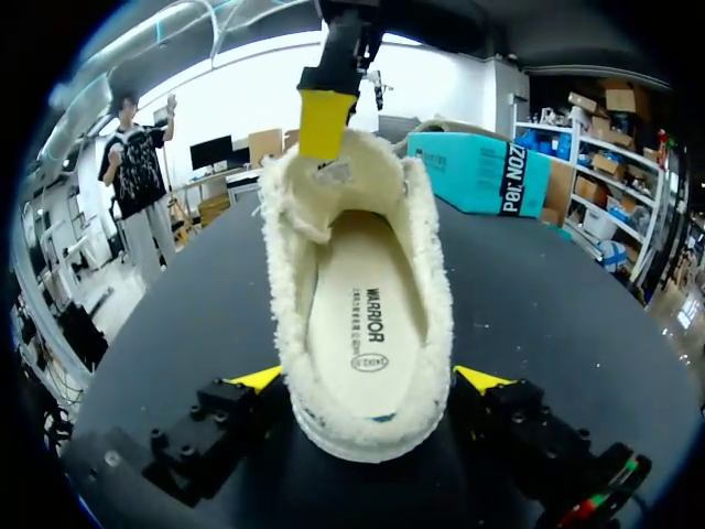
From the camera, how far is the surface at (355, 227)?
Looks like 16.9 cm.
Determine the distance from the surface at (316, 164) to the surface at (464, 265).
Roughly 17.5 cm in a straight line.
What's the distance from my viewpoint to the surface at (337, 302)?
The surface at (337, 302) sits about 12.6 cm away.
